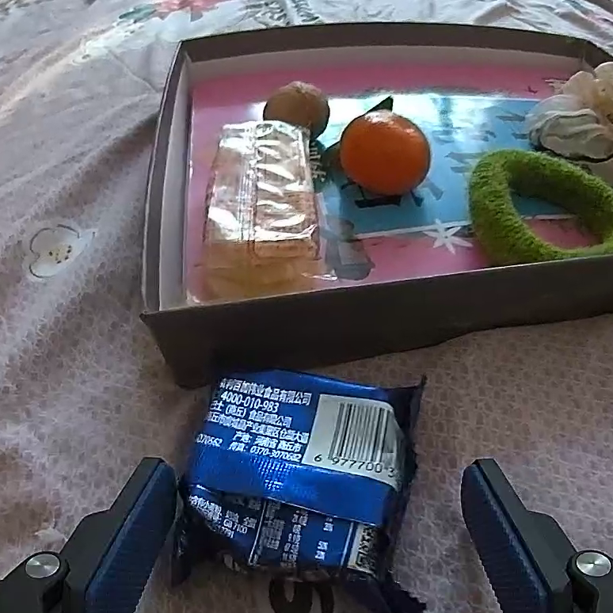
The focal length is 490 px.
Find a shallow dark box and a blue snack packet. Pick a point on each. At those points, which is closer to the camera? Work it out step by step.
Shallow dark box: pixel (337, 325), depth: about 14.4 cm
Blue snack packet: pixel (298, 478), depth: about 11.1 cm
Depths: 11.1 < 14.4
Answer: blue snack packet
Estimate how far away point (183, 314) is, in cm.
13.2
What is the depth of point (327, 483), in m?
0.11
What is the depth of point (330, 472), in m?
0.11
